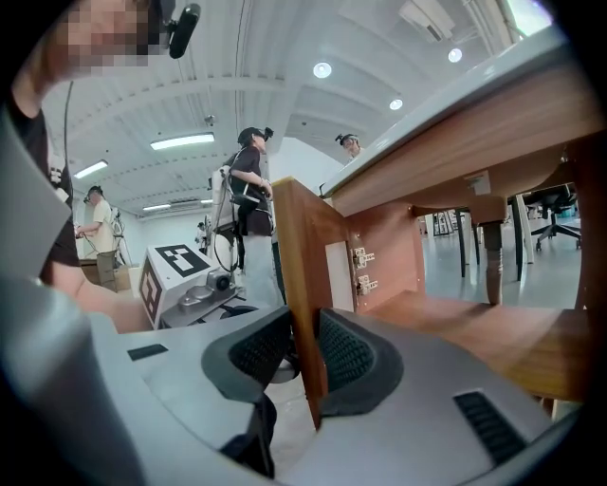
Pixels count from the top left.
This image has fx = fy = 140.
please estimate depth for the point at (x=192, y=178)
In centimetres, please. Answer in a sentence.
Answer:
The camera is separated from the point at (x=192, y=178) by 348.5 cm.
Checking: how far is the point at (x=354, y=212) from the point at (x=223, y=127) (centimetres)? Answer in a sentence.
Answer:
The point at (x=223, y=127) lies at a distance from the point at (x=354, y=212) of about 315.5 cm.
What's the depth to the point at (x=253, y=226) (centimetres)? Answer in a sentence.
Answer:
From the lens, the point at (x=253, y=226) is about 81.4 cm away.
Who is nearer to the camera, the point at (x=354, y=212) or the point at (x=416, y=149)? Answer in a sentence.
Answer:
Of the point at (x=354, y=212) and the point at (x=416, y=149), the lower depth value goes to the point at (x=416, y=149).
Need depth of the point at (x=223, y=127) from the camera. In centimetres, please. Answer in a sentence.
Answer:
Along the camera's viewing axis, the point at (x=223, y=127) is 207.5 cm out.
